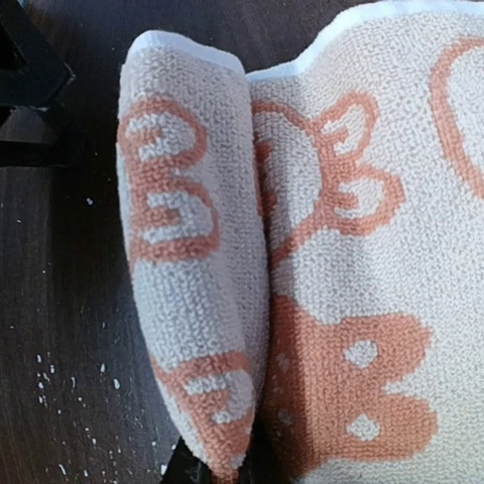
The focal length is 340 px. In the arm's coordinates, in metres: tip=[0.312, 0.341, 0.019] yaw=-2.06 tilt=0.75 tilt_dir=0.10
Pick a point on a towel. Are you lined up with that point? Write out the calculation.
Towel: pixel (330, 206)
Where the gripper would land if it went straight down: (239, 413)
Gap right in the picture ≈ 0.034 m
Gap up in the picture ≈ 0.060 m
Picture right, in the arm's axes = (cos(yaw), sin(yaw)) = (cos(-2.06), sin(-2.06)) = (-0.470, -0.883)
Picture up, in the arm's axes = (-sin(yaw), cos(yaw)) = (0.883, -0.470)
Move = gap right × picture right + gap up × picture up = 0.034 × (-0.470, -0.883) + 0.060 × (0.883, -0.470) = (0.037, -0.058) m
Target = tip + move = (0.312, 0.341) + (0.037, -0.058) = (0.349, 0.283) m
Distance to move = √(0.037² + (-0.058)²) = 0.069 m
Lined up (within 0.02 m)? 0.069 ≥ 0.02, so no
